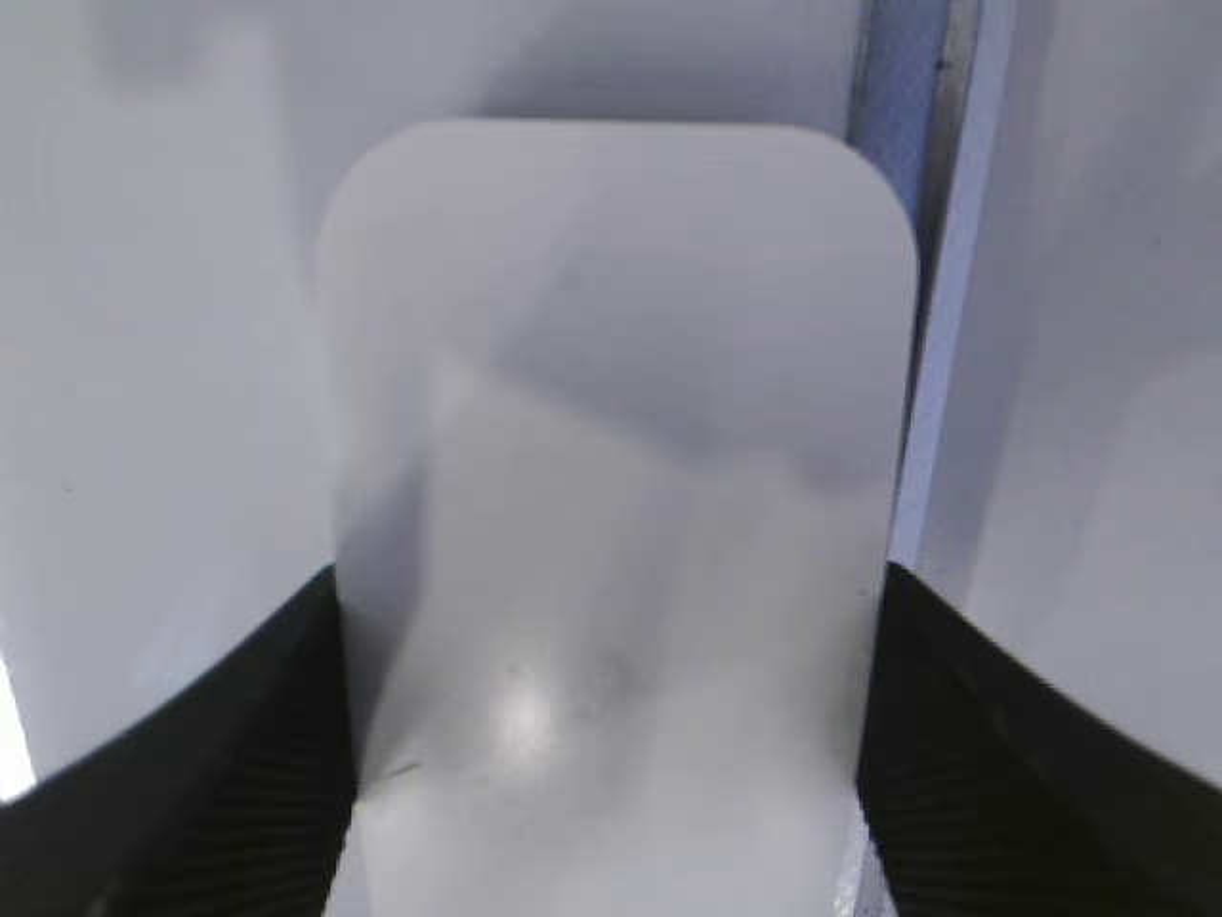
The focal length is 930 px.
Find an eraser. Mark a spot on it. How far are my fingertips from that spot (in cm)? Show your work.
Where the fingertips would meet: pixel (606, 620), depth ≈ 12.1 cm
Eraser: pixel (611, 478), depth ≈ 10.3 cm
Ahead = object depth − fingertip depth = 10.3 − 12.1 = -1.8 cm
Right of the fingertips ≈ 0.1 cm
Down from the fingertips ≈ -1.9 cm
Total distance = √(ahead² + right² + down²) = √((-1.8)² + 0.1² + (-1.9)²) = 2.6 cm
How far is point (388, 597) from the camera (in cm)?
10.7
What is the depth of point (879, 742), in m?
0.105
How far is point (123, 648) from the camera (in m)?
0.136
